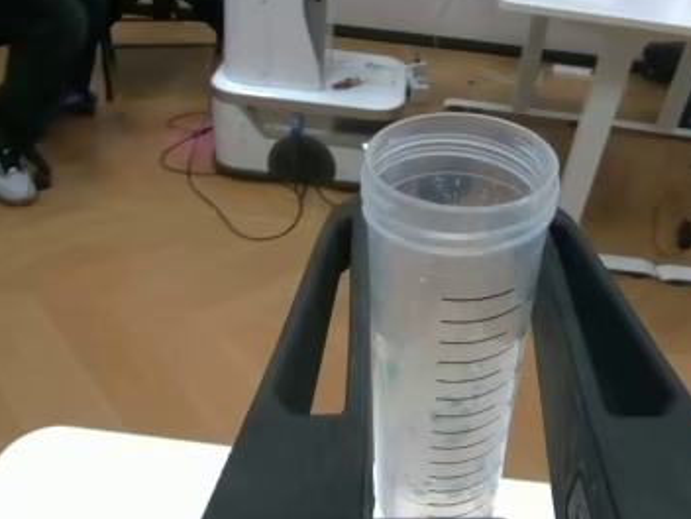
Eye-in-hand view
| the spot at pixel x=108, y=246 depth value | 5.6 ft |
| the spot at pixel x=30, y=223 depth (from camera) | 5.8 ft |
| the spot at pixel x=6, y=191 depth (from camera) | 5.8 ft |
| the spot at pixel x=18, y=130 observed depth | 5.8 ft |
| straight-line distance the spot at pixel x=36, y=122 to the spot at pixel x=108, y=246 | 1.3 ft |
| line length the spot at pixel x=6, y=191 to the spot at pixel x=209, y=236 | 1.8 ft |
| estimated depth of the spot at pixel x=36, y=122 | 5.8 ft |
